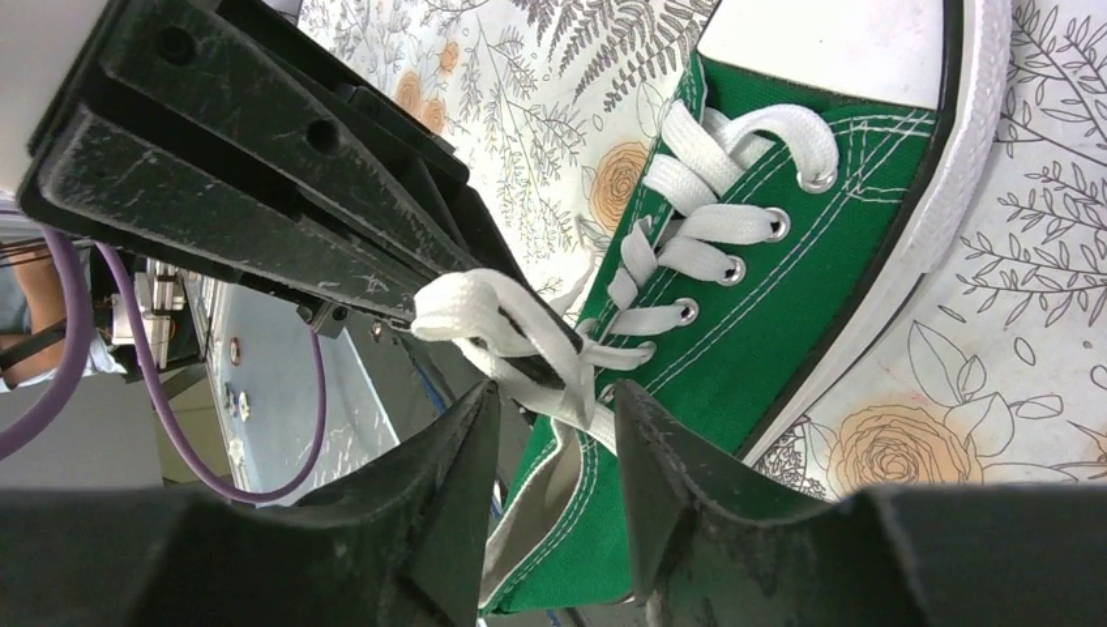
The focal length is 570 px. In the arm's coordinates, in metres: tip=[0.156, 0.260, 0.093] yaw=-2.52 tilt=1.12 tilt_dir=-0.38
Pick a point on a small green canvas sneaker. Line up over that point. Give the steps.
Small green canvas sneaker: at (800, 199)
Going straight down, the gripper lands at: (660, 375)
Gap right in the image: about 0.042 m
Gap up in the image: about 0.050 m
Image right, in the arm's axes = (cos(yaw), sin(yaw)) = (cos(-2.52), sin(-2.52)) = (-0.813, -0.582)
Image up, in the arm's axes = (-sin(yaw), cos(yaw)) = (0.582, -0.813)
Move = gap right * image right + gap up * image up = 0.042 * (-0.813, -0.582) + 0.050 * (0.582, -0.813) = (-0.005, -0.065) m
Target = tip + move = (0.156, 0.260) + (-0.005, -0.065) = (0.151, 0.195) m
Distance to move = sqrt((-0.005)^2 + (-0.065)^2) = 0.065 m
Lined up before moving (within 0.02 m)? 0.065 >= 0.02, so no
